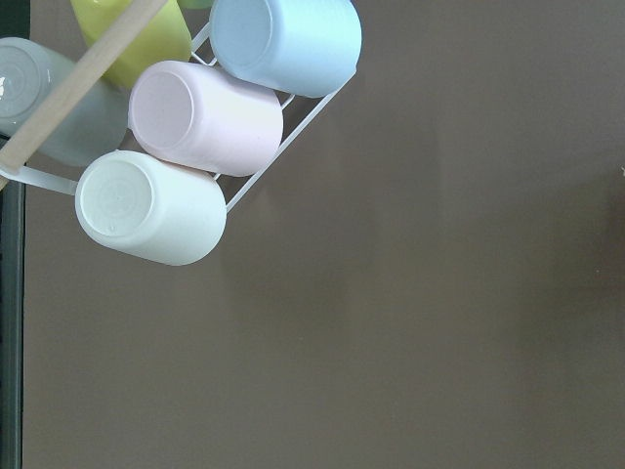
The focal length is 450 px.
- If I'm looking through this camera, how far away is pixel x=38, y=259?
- ~440 millimetres
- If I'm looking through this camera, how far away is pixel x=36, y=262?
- ~440 millimetres
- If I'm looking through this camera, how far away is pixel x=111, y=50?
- ~262 millimetres
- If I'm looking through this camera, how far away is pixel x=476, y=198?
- ~398 millimetres
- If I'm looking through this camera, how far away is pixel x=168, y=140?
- ~268 millimetres
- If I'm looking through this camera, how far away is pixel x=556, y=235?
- ~390 millimetres
